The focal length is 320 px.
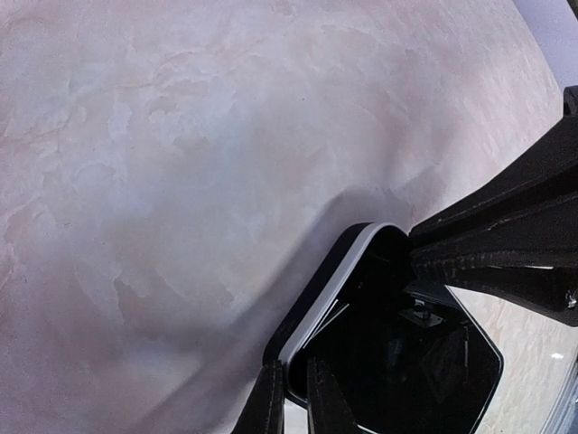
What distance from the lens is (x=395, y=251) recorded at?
4.26 inches

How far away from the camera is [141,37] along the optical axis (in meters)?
0.083

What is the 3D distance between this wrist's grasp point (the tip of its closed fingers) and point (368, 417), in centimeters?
3.4

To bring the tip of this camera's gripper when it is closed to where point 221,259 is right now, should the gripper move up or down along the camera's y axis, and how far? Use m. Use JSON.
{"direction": "up", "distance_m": 0.039}

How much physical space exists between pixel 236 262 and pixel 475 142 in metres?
0.137

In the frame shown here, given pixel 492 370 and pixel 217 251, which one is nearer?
pixel 217 251

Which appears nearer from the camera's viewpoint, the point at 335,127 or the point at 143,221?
the point at 143,221

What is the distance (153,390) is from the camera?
0.077m

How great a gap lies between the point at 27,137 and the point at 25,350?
60mm

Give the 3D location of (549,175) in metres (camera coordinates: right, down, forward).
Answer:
(0.076, -0.012, 0.071)

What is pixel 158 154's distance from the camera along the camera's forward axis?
8.4 cm

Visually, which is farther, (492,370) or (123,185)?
(492,370)

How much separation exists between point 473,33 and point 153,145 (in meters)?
0.209

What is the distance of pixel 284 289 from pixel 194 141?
5.2 centimetres

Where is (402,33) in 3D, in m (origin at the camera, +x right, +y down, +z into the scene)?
(0.055, -0.090, 0.131)

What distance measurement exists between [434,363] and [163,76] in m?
0.143

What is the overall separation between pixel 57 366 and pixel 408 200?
13.4 cm

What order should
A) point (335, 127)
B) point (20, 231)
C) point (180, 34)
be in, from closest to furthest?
point (20, 231) < point (180, 34) < point (335, 127)

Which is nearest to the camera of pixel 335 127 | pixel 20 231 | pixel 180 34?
pixel 20 231

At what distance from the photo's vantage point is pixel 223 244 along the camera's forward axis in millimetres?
90

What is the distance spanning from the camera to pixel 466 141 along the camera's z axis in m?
0.143

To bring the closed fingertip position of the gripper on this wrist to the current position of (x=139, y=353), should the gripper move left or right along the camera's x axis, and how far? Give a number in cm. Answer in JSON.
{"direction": "left", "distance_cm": 4.3}

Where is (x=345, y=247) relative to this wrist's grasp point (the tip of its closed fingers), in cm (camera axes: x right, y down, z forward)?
(1.7, -4.1, 1.0)

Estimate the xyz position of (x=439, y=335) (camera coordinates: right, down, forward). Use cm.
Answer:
(6.0, 4.8, 11.3)

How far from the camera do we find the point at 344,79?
113mm

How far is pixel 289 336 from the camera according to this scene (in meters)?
0.092

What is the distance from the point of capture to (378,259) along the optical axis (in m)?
0.105
